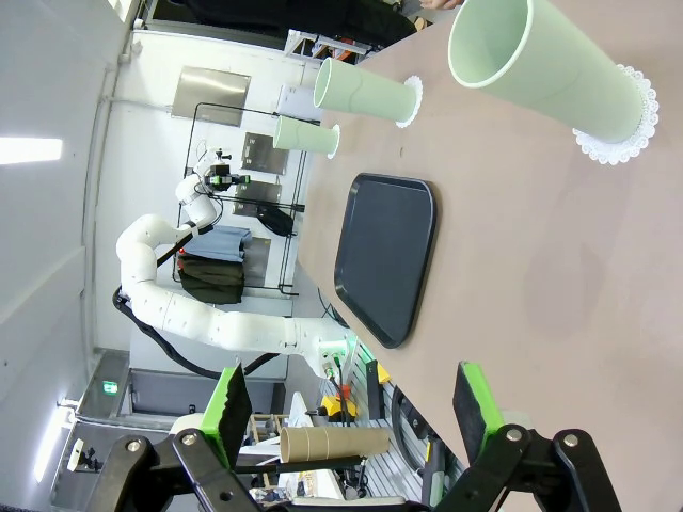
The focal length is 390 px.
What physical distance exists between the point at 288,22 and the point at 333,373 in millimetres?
2088

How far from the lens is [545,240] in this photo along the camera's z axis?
34.2 centimetres

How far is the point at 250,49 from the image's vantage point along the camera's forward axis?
377.0 cm

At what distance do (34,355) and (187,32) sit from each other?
3595 mm

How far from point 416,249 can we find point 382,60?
45.7 centimetres

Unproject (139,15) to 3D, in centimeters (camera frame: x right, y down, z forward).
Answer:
(-226.5, -282.5, 320.0)

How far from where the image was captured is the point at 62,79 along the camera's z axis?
2.167 m

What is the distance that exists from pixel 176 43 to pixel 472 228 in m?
4.359

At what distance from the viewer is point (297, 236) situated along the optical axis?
4520 millimetres

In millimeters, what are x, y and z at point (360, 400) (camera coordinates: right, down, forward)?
(46, 360, 1029)

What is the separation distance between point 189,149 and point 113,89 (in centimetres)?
113.7

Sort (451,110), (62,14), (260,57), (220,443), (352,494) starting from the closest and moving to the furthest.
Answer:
(220,443), (451,110), (352,494), (62,14), (260,57)

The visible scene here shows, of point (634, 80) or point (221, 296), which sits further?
point (221, 296)

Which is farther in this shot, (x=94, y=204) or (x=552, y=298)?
(x=94, y=204)

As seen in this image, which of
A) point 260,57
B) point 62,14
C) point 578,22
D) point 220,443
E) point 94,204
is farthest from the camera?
point 260,57

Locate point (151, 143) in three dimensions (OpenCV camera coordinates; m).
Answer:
(-2.082, -1.370, 3.683)

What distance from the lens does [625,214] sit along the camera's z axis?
257mm

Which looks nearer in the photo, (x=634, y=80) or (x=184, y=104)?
(x=634, y=80)

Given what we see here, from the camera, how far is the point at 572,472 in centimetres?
7.8

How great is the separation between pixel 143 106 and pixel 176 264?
179.0 centimetres

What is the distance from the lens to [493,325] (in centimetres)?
40.1

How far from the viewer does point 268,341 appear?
3.423 ft

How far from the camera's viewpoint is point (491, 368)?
39.5 cm
